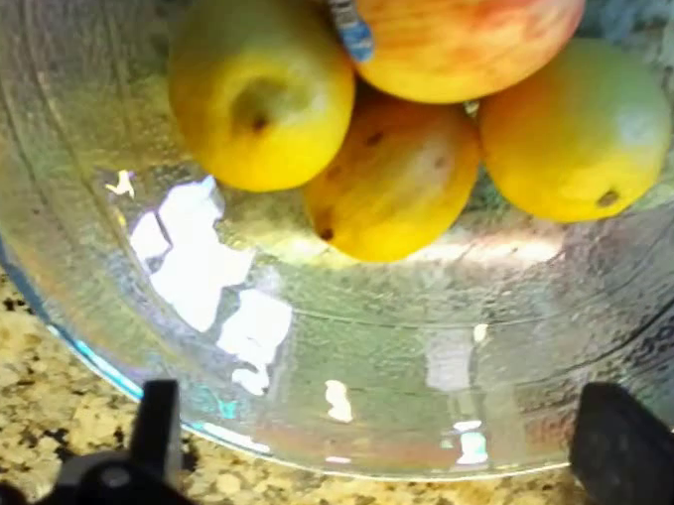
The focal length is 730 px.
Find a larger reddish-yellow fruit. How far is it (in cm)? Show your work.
Location: (445, 46)
Edge pixels: (347, 46), (562, 46)
Apparent size = 562 - 347 = 215 px
Actual size: about 6.0 cm
Depth = focal length * actual size / apparent size = 730 * 6.0 / 215 = 20.4 cm
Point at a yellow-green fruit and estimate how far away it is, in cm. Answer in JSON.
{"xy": [387, 196], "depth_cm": 24.9}
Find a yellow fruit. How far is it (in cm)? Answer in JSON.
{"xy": [578, 125], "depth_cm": 22.9}
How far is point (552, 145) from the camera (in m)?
0.233
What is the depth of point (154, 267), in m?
0.283
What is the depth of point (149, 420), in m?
0.135
